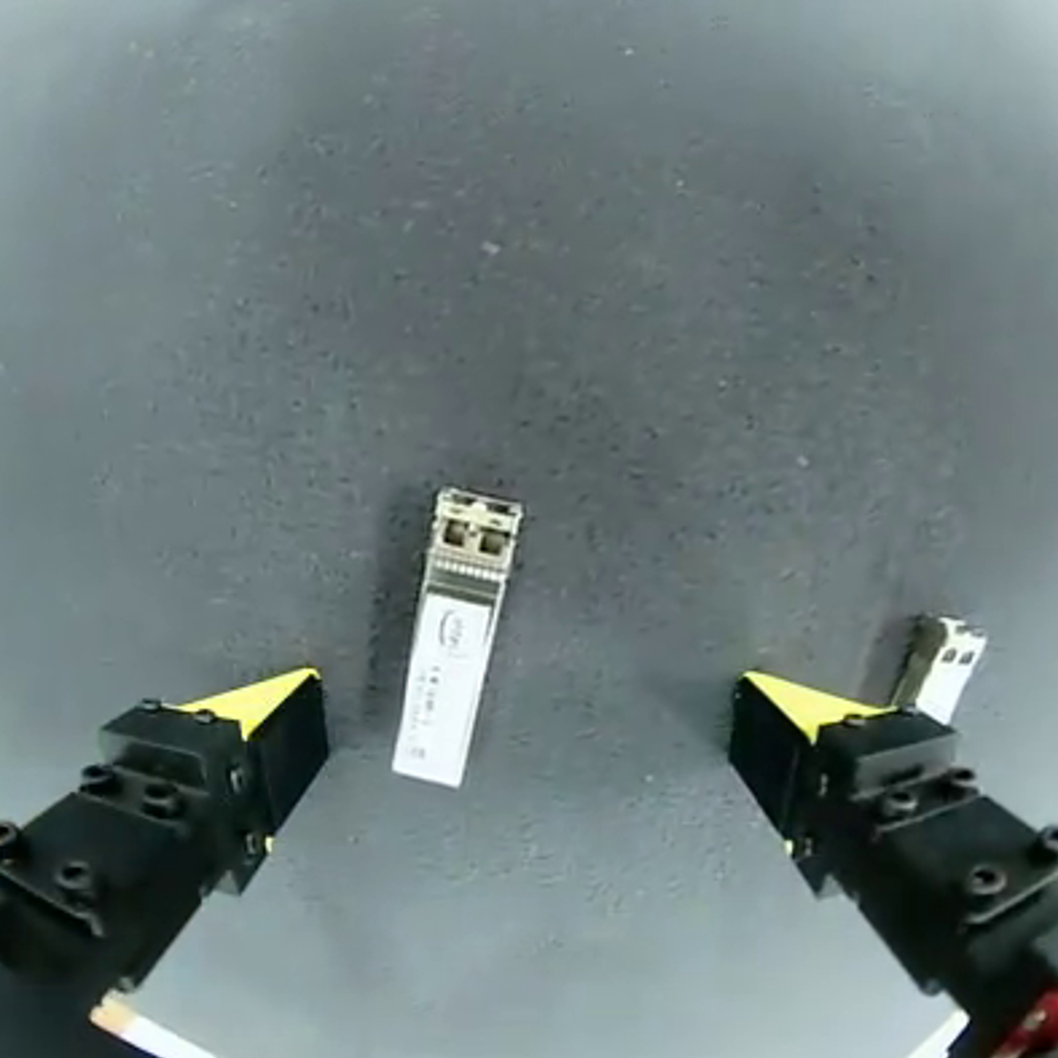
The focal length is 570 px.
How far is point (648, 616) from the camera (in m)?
0.101
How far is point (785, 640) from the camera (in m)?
0.100
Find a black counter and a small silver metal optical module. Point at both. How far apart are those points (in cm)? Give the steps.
Black counter: pixel (500, 224), depth ≈ 9.9 cm
Small silver metal optical module: pixel (455, 672), depth ≈ 9.2 cm
Difference in the image plane ≈ 8.1 cm
Depth difference = 9.9 − 9.2 = 0.7 cm
Distance = √(difference in the image plane² + depth difference²) = √(8.1² + 0.7²) = 8.1 cm
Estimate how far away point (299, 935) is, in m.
0.106
